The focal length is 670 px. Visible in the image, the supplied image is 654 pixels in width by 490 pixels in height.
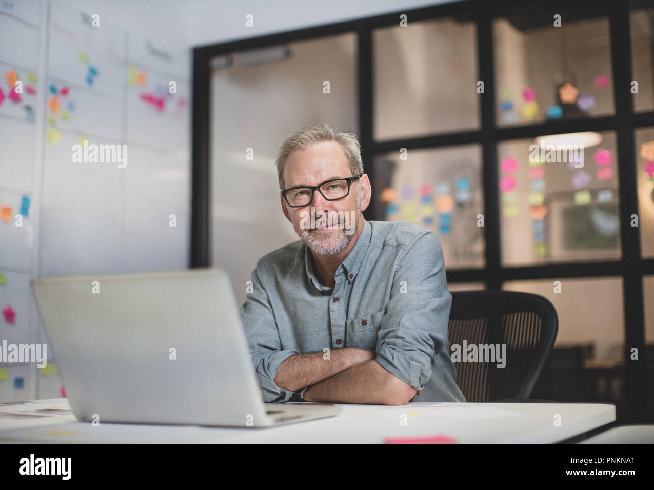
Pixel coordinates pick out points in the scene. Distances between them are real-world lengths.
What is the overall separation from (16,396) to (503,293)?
7.72 ft

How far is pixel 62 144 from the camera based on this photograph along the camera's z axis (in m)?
3.34

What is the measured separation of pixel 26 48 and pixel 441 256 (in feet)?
7.99

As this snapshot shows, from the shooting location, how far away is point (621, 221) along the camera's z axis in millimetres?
3212

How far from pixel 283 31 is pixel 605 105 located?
190cm

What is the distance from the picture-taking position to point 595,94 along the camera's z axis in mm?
3335

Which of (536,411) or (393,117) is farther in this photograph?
(393,117)

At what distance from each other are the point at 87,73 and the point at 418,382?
2817 millimetres

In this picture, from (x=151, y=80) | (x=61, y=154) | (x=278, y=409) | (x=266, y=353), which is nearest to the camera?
(x=278, y=409)

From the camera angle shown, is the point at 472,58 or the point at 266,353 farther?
the point at 472,58

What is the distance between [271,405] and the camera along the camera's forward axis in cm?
113

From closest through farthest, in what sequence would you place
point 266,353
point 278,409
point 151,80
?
point 278,409
point 266,353
point 151,80

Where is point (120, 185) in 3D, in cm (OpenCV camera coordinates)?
(-113, -33, 368)

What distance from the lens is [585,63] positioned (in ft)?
11.0

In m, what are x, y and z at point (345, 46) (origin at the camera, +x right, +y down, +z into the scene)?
(0.11, -1.17, 3.95)

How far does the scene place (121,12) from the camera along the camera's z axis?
375 centimetres

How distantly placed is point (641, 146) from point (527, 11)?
920 millimetres

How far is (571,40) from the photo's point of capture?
3414mm

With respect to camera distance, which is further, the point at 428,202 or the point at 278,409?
the point at 428,202

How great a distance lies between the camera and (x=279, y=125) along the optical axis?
4188mm

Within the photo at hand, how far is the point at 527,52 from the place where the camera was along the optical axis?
350 centimetres

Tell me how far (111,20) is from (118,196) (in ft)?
3.16

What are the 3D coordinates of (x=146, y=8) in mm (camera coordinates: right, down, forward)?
(-1060, -1387, 3938)
